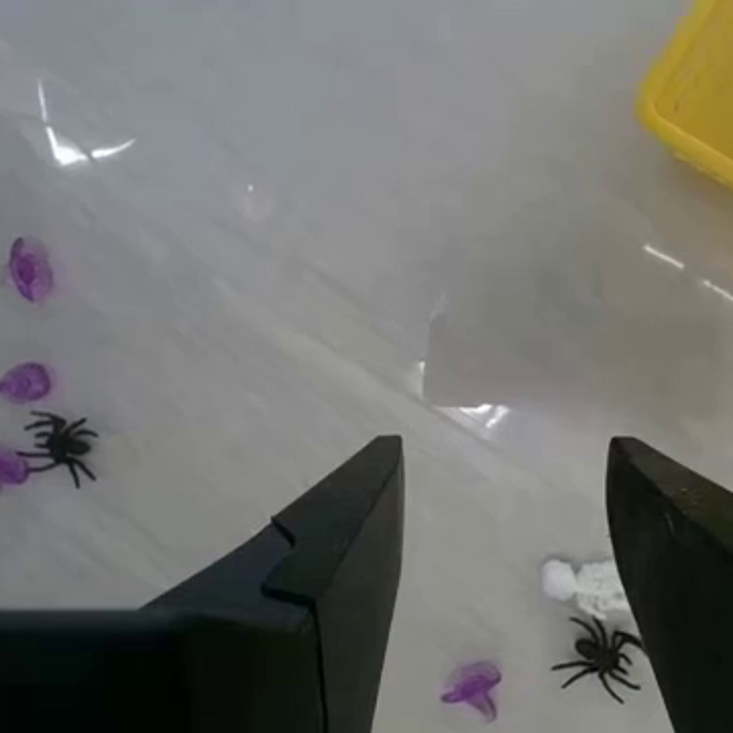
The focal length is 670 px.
A curtain drawn across the picture starting from the right side would cover which first, the whitish skeleton at (585, 587) or the black spider at (62, 436)?
1. the whitish skeleton 2. the black spider
-> 1.
In a Cartesian frame with y pointing up over the image, would subtracting the y of the black spider at (62, 436) from the y of the whitish skeleton at (585, 587) give a negative or positive number?
1. positive 2. negative
-> 2.
Suppose the whitish skeleton at (585, 587) stays put and the black spider at (62, 436) gets nudged away from it. Seen from the camera, does the black spider at (62, 436) slide right or left?
1. left 2. right
-> 1.
Printing this photo line by line beginning at the top, would the whitish skeleton at (585, 587) start printing later than the black spider at (62, 436)?
1. no 2. yes
-> 2.
